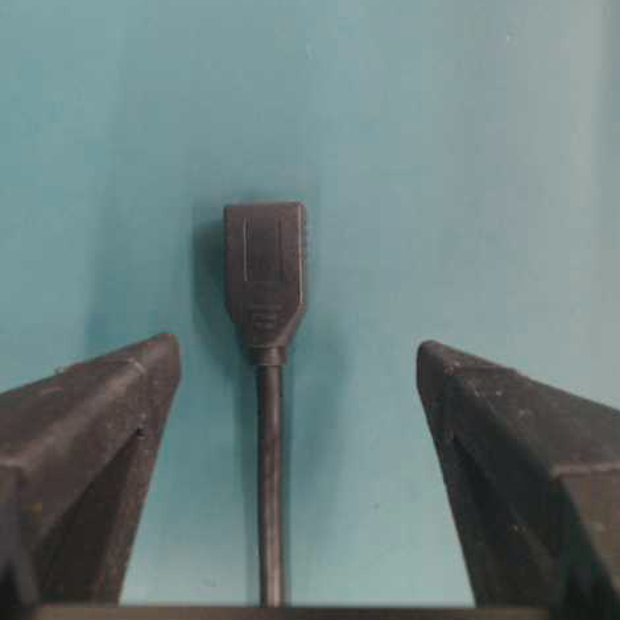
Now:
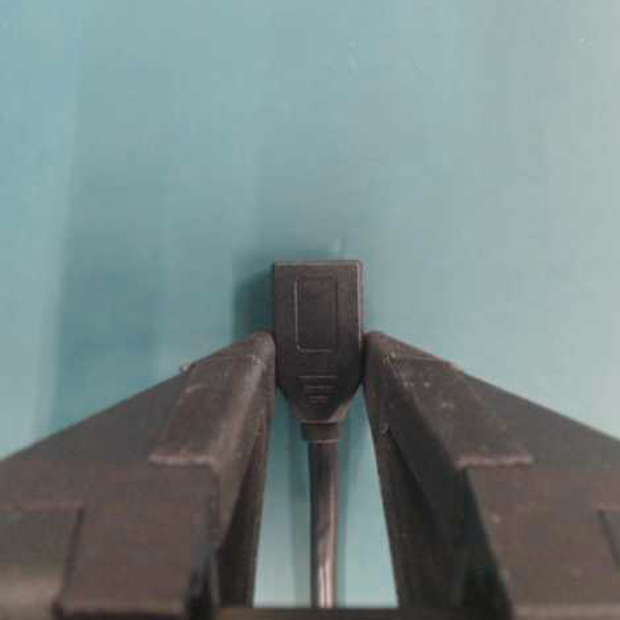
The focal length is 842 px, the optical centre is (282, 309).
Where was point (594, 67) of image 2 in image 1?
[525, 72]
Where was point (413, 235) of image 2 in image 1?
[371, 211]
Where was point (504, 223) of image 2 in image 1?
[450, 202]
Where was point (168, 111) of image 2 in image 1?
[160, 100]
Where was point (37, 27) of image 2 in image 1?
[49, 26]
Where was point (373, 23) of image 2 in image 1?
[338, 30]
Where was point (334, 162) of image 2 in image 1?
[303, 147]
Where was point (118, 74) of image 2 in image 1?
[117, 68]
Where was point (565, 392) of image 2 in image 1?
[505, 352]
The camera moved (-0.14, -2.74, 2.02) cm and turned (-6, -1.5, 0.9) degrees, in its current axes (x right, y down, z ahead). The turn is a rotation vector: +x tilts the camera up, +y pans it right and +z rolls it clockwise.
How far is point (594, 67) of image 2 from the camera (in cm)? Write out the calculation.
In image 1: (525, 72)
Lens distortion: small
Corrected for the turn = (525, 72) rotated by (6, 1.5, -0.9) degrees = (554, -33)
Parallax in y = -33 - 67 = -100 px
Pixels from centre = -33 - 309 = -342 px
Depth = (focal length * move down - pixels from centre * move ahead) / parallax = (842 * (-2.74) - (-342) * 2.02) / (-100) = (-2307.08 - (-690.84)) / (-100) = -1616.24 / (-100) = 16.2 cm
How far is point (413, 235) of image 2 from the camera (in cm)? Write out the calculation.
In image 1: (371, 211)
Lens distortion: small
Corrected for the turn = (371, 211) rotated by (6, 1.5, -0.9) degrees = (393, 118)
Parallax in y = 118 - 235 = -117 px
Pixels from centre = 118 - 309 = -191 px
Depth = (focal length * move down - pixels from centre * move ahead) / parallax = (842 * (-2.74) - (-191) * 2.02) / (-117) = (-2307.08 - (-385.82)) / (-117) = -1921.26 / (-117) = 16.4 cm
